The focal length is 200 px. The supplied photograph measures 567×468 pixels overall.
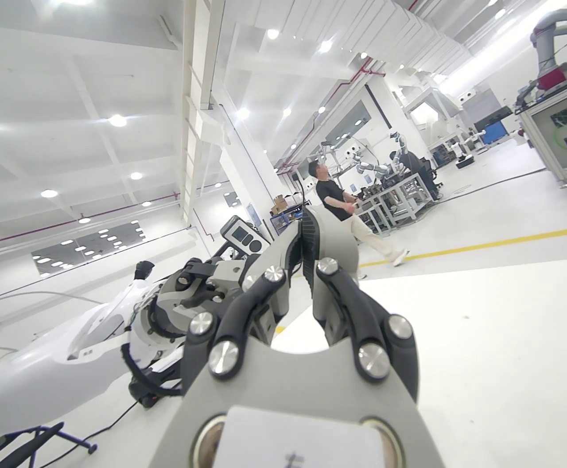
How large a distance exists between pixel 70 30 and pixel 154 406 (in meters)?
4.154

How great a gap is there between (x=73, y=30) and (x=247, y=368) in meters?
3.843

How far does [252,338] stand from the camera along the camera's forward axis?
0.065 meters

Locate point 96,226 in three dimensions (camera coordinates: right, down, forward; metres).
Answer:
(-5.342, 0.189, 5.185)

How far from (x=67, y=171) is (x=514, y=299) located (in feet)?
19.978

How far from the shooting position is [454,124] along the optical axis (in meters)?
5.284

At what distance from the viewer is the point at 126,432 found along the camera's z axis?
6.200 feet

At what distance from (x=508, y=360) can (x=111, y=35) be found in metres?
4.043

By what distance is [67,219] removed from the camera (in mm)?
4797

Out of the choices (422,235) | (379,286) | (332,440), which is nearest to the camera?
(332,440)

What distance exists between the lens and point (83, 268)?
4984 millimetres

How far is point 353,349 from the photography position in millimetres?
61

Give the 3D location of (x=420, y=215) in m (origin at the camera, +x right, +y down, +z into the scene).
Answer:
(2.354, -0.067, 3.866)

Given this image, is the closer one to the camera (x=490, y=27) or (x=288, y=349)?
(x=288, y=349)

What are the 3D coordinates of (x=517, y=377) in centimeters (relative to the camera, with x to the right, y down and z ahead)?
(27.0, 19.7, 24.4)

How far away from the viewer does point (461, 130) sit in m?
5.265

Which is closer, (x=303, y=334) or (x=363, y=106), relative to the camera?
(x=303, y=334)

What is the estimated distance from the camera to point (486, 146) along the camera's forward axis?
5.295 meters

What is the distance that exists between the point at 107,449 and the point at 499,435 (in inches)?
124.41

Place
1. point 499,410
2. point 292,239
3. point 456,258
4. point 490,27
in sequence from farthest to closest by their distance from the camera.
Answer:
point 490,27 > point 456,258 > point 499,410 > point 292,239

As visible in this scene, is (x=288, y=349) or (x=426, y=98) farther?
(x=426, y=98)

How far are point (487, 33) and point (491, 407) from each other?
305.73 inches

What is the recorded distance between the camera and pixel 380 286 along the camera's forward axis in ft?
2.123
